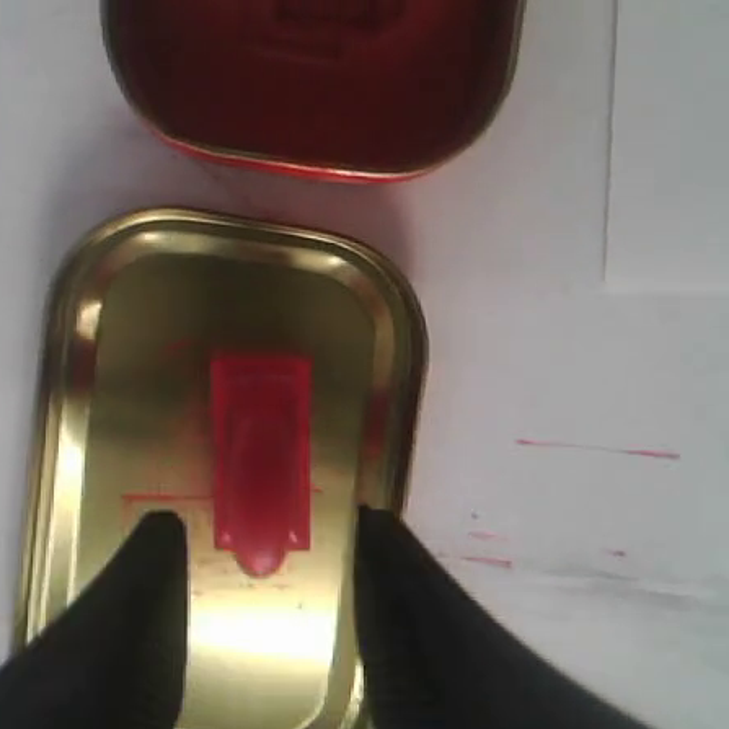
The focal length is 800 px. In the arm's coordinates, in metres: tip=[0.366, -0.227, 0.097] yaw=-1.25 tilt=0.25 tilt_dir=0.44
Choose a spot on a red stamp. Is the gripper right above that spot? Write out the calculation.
Red stamp: at (263, 462)
Spot straight below the gripper: (273, 513)
Offset right in the image ≈ -0.003 m
Offset up in the image ≈ 0.008 m
Image right, in the arm's axes = (cos(yaw), sin(yaw)) = (cos(-1.25), sin(-1.25)) = (0.315, -0.949)
Image up, in the arm's axes = (-sin(yaw), cos(yaw)) = (0.949, 0.315)
Move = offset right × image right + offset up × image up = -0.003 × (0.315, -0.949) + 0.008 × (0.949, 0.315) = (0.007, 0.005) m
New position = tip + move = (0.366, -0.227) + (0.007, 0.005) = (0.373, -0.222) m
Length of the move = √(0.007² + 0.005²) = 0.009 m
Lined up (within 0.02 m)? 0.009 < 0.02, so yes
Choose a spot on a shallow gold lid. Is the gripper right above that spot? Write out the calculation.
Shallow gold lid: at (124, 344)
Spot straight below the gripper: (273, 513)
Offset right in the image ≈ -0.035 m
Offset up in the image ≈ 0.027 m
Image right, in the arm's axes = (cos(yaw), sin(yaw)) = (cos(-1.25), sin(-1.25)) = (0.315, -0.949)
Image up, in the arm's axes = (-sin(yaw), cos(yaw)) = (0.949, 0.315)
Move = offset right × image right + offset up × image up = -0.035 × (0.315, -0.949) + 0.027 × (0.949, 0.315) = (0.015, 0.042) m
New position = tip + move = (0.366, -0.227) + (0.015, 0.042) = (0.381, -0.185) m
Length of the move = √(0.015² + 0.042²) = 0.045 m
Lined up (within 0.02 m)? 0.045 ≥ 0.02, so no
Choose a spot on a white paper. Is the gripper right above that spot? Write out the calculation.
White paper: at (695, 145)
Spot straight below the gripper: (273, 513)
Offset right in the image ≈ 0.095 m
Offset up in the image ≈ 0.072 m
Image right, in the arm's axes = (cos(yaw), sin(yaw)) = (cos(-1.25), sin(-1.25)) = (0.315, -0.949)
Image up, in the arm's axes = (-sin(yaw), cos(yaw)) = (0.949, 0.315)
Move = offset right × image right + offset up × image up = 0.095 × (0.315, -0.949) + 0.072 × (0.949, 0.315) = (0.098, -0.067) m
New position = tip + move = (0.366, -0.227) + (0.098, -0.067) = (0.464, -0.294) m
Length of the move = √(0.098² + (-0.067)²) = 0.119 m
Lined up (within 0.02 m)? 0.119 ≥ 0.02, so no
